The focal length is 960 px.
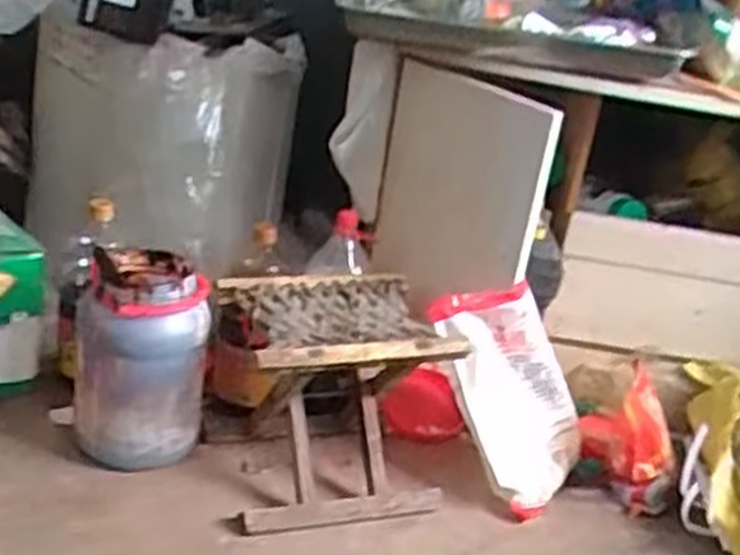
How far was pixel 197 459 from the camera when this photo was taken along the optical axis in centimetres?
128.5

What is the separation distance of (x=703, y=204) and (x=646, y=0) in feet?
1.02

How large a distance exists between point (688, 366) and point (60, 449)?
95.1 centimetres

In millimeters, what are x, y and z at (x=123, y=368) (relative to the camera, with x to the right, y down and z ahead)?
(-306, 112, 1177)

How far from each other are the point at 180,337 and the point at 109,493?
222 millimetres

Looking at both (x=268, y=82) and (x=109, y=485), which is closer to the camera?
(x=109, y=485)

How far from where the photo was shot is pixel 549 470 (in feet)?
4.43

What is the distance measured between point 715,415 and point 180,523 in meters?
0.73

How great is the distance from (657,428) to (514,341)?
0.797 ft

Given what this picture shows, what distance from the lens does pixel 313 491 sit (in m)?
1.23

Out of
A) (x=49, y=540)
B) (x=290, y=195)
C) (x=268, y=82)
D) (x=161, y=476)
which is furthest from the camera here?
(x=290, y=195)

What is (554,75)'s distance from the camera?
1.40m

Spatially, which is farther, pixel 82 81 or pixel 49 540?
pixel 82 81

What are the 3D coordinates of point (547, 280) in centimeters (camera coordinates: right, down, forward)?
(25.7, 0.4, 139.5)

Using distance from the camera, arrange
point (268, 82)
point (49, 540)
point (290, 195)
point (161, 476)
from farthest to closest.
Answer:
1. point (290, 195)
2. point (268, 82)
3. point (161, 476)
4. point (49, 540)

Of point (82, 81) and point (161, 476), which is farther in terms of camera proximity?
point (82, 81)

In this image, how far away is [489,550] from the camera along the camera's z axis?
1234 millimetres

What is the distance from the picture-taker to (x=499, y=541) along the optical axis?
125.0 cm

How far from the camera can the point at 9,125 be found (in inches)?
54.23

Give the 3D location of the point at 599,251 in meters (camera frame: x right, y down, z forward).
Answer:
(0.343, -0.038, 1.450)

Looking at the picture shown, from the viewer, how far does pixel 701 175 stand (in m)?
1.50

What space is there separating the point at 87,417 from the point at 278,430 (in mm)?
270

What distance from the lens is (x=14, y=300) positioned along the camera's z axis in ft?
4.20
